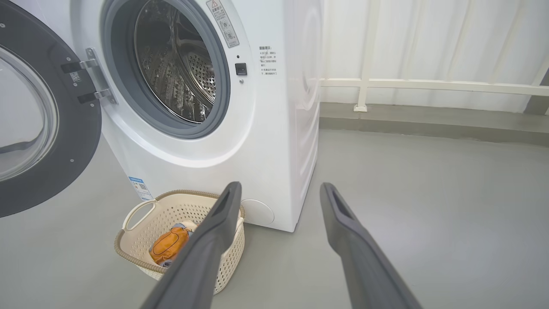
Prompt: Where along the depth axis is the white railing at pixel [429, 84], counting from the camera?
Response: Roughly 1075 mm.

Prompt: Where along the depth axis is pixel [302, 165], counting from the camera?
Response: Roughly 624 mm.

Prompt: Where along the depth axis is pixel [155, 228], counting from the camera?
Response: Roughly 616 mm.

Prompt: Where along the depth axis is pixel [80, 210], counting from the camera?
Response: Roughly 825 mm.

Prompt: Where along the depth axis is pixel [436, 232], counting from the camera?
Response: Roughly 615 mm.

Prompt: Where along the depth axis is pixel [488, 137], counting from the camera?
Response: Roughly 988 mm.

